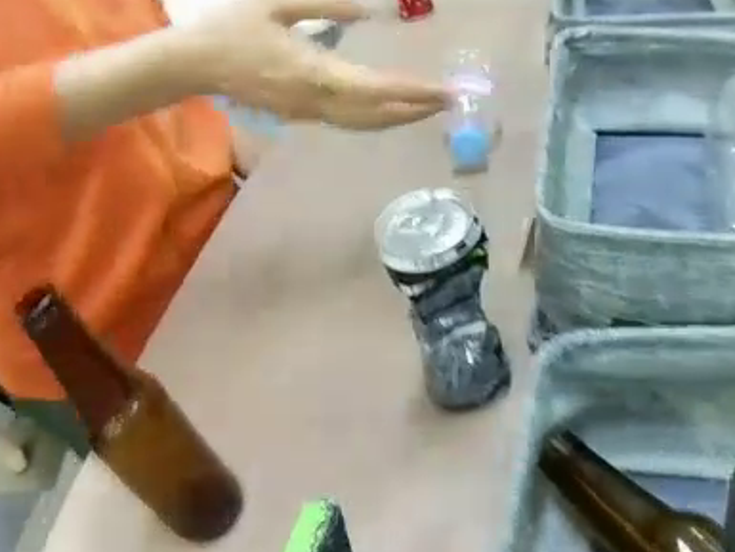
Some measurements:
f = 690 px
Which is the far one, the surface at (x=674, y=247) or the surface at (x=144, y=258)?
The surface at (x=144, y=258)
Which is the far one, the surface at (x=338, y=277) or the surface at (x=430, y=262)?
The surface at (x=338, y=277)
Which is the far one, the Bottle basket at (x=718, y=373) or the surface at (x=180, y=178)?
The surface at (x=180, y=178)
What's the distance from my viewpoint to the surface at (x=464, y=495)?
0.378 m
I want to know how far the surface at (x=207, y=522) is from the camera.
0.392 m
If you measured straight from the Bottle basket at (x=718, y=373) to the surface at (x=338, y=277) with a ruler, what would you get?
0.311 m
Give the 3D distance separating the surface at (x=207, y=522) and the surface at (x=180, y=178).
0.361 m
